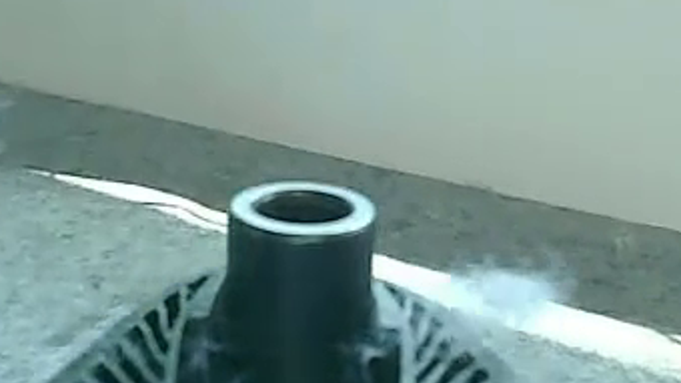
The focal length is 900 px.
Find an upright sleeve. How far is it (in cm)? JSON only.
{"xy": [297, 345], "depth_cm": 10.2}
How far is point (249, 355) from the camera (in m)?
0.104
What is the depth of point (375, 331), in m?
0.106
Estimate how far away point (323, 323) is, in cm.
10.2
